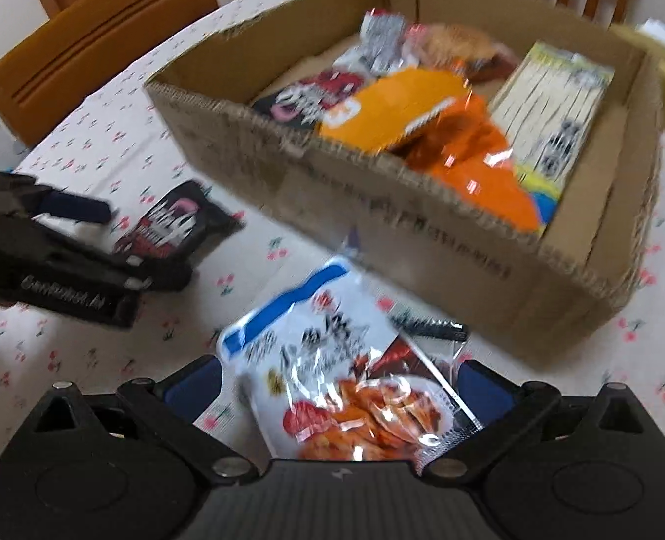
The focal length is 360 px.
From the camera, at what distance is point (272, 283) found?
0.623 ft

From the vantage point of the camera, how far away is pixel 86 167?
0.280 metres

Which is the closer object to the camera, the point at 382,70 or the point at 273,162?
the point at 273,162

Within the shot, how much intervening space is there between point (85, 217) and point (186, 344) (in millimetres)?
128

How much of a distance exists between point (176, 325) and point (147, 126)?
0.683 feet

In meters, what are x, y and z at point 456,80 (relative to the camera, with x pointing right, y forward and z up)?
(0.055, 0.144, 0.086)

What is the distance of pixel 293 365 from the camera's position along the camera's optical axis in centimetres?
15.6

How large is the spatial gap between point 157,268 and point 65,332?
0.352 ft

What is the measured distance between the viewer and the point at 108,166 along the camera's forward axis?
270mm

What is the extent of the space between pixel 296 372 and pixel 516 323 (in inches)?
3.63

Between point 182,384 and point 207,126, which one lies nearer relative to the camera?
point 182,384

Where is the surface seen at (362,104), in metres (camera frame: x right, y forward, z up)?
(0.012, 0.142, 0.069)

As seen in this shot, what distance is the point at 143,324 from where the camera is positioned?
0.190 meters

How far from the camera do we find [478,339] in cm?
15.9

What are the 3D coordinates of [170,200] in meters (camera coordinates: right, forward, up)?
(-0.102, 0.213, 0.044)

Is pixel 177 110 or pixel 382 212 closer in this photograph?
pixel 382 212

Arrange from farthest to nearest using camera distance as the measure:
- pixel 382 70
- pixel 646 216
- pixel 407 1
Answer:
pixel 407 1
pixel 382 70
pixel 646 216

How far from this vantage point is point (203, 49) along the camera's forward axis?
0.637 feet

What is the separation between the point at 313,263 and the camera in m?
0.192

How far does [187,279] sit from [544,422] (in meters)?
0.178

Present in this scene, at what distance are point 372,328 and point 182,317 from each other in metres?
0.103

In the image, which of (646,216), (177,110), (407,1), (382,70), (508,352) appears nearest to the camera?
(646,216)

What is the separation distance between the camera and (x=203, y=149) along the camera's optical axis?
0.638 feet
